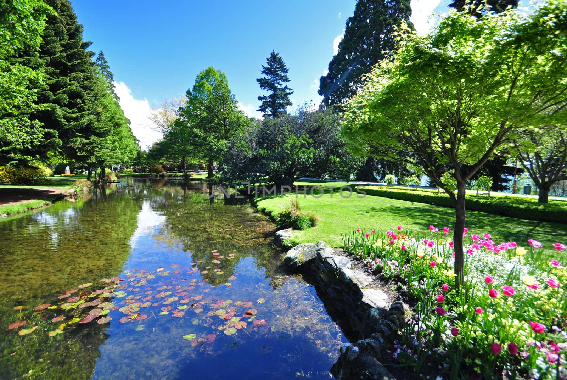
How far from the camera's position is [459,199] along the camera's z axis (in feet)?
13.3

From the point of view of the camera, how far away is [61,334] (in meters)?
3.93

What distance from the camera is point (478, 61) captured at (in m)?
3.04

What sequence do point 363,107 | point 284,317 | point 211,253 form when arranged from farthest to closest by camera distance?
1. point 211,253
2. point 363,107
3. point 284,317

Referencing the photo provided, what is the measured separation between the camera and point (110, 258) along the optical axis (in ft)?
23.6

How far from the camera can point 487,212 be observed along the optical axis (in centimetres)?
1051

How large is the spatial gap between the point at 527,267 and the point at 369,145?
143 inches

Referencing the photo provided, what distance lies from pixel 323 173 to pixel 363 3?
23.9m

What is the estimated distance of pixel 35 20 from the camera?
41.5ft

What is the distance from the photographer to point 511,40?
2.80 m

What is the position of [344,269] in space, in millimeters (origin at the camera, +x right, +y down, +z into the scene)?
(1385, 1784, 5301)

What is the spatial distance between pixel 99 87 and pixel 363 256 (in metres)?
32.3

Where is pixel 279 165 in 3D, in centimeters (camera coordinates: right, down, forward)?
(-33, -188, 1775)

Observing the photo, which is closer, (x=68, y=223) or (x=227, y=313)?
(x=227, y=313)

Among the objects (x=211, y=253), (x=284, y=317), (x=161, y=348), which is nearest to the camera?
(x=161, y=348)

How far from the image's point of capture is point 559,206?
29.3ft

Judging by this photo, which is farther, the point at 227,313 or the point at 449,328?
the point at 227,313

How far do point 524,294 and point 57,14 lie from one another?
2820cm

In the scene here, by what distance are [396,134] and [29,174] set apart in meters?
33.3

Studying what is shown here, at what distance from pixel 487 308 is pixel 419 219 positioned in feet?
21.7

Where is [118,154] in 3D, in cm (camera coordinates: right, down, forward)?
(-2203, -481, 3150)

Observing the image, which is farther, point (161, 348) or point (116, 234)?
point (116, 234)

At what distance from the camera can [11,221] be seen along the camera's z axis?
11.6 meters
